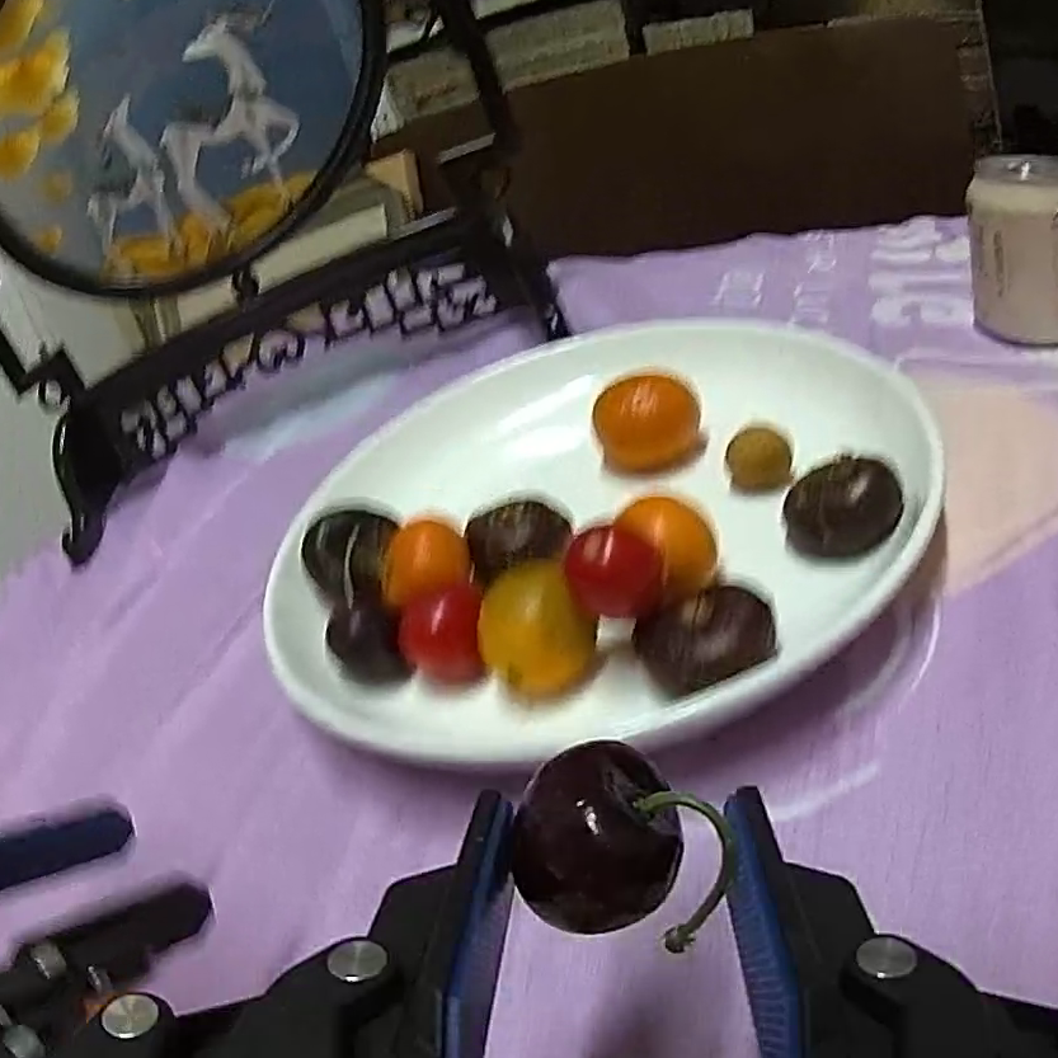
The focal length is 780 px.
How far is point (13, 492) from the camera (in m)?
1.07
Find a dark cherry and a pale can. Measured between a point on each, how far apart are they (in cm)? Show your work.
Dark cherry: at (598, 860), depth ≈ 11.0 cm
Pale can: at (1026, 250), depth ≈ 30.9 cm
Gap in the image plane ≈ 28.7 cm
Depth gap = 30.9 - 11.0 = 19.9 cm
Distance = √(gap in the image plane² + depth gap²) = √(28.7² + 19.9²) = 34.9 cm
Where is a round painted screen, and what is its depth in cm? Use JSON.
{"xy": [167, 79], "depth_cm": 33.5}
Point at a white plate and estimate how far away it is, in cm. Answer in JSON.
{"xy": [509, 422], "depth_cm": 36.9}
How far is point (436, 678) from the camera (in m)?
0.25
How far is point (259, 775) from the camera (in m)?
0.26
